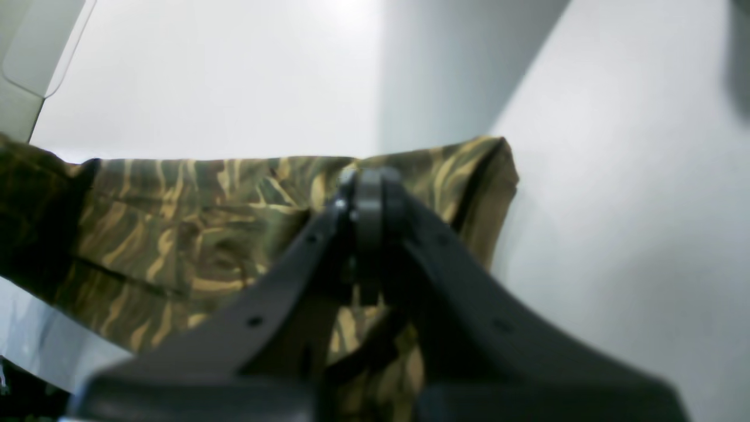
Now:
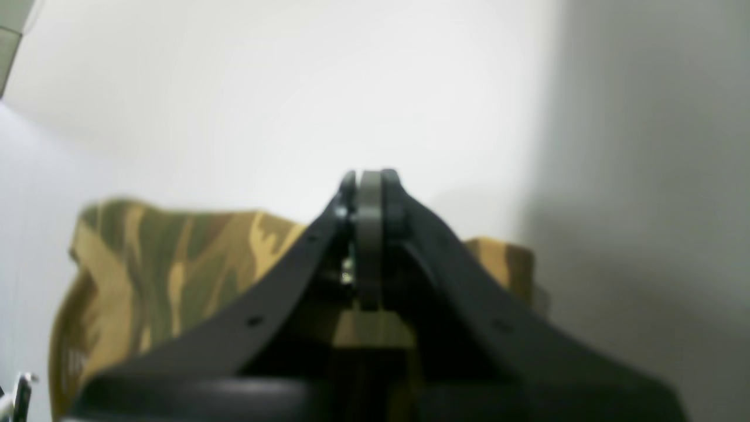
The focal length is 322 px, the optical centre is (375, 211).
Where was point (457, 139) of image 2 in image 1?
[351, 51]
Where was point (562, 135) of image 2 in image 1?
[389, 36]
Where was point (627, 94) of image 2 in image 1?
[409, 16]
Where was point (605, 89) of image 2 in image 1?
[402, 16]
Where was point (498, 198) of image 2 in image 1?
[369, 66]
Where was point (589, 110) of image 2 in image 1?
[397, 25]
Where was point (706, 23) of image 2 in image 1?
out of view
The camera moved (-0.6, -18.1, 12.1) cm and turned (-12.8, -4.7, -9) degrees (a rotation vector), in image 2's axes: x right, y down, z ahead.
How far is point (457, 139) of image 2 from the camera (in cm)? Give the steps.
Match in image 1: (351, 51)
Lens distortion: small
Without the rotation = (351, 51) rotated by (12.8, 4.7, 9) degrees = (411, -52)
Parallax in y = -52 - 139 = -191 px
Pixels from centre = -52 - 211 = -263 px
Depth = (focal length · move down - pixels from centre · move ahead) / parallax = (322 · (-18.1) - (-263) · 12.1) / (-191) = (-5828.2 - (-3182.3)) / (-191) = -2645.9 / (-191) = 13.9 cm
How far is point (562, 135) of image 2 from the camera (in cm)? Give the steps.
Match in image 1: (389, 36)
Lens distortion: small
Without the rotation = (389, 36) rotated by (12.8, 4.7, 9) degrees = (459, -67)
Parallax in y = -67 - 135 = -202 px
Pixels from centre = -67 - 211 = -278 px
Depth = (focal length · move down - pixels from centre · move ahead) / parallax = (322 · (-18.1) - (-278) · 12.1) / (-202) = (-5828.2 - (-3363.8)) / (-202) = -2464.4 / (-202) = 12.2 cm
